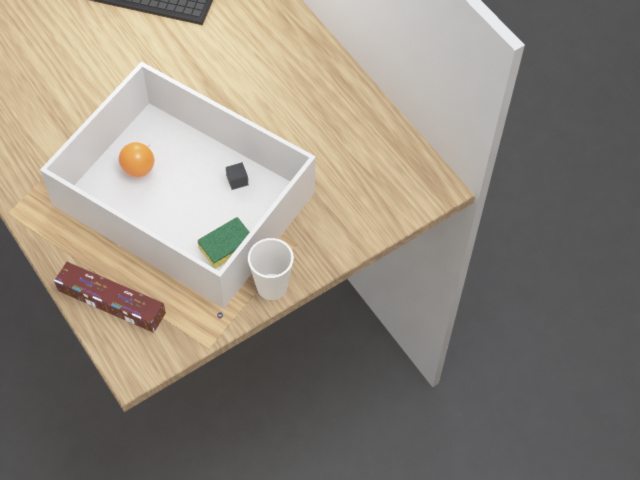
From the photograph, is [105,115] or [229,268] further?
[105,115]

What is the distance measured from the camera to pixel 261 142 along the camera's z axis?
2.161 m

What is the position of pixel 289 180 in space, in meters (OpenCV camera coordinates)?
(-0.059, -0.115, 2.211)

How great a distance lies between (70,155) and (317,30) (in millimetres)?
606

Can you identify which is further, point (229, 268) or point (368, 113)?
point (368, 113)

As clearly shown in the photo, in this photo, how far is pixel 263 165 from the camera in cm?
222.6

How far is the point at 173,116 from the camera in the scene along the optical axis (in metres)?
2.287

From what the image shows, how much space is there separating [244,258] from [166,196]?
251 mm

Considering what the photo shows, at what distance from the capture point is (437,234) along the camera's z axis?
2.459 metres

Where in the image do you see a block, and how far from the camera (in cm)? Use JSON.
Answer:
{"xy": [237, 176], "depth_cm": 217.6}

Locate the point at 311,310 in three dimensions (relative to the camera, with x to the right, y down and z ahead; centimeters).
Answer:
(-2.3, 19.0, 309.8)

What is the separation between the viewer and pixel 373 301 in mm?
3053

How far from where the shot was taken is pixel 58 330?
10.034ft

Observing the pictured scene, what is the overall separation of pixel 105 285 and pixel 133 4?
2.258 feet

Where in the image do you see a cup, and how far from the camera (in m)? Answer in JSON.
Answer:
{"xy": [271, 263], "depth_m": 2.083}

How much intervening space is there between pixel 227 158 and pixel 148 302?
0.360 metres

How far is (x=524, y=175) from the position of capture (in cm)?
332.8

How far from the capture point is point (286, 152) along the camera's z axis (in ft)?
7.006

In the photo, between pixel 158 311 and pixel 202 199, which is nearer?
pixel 158 311
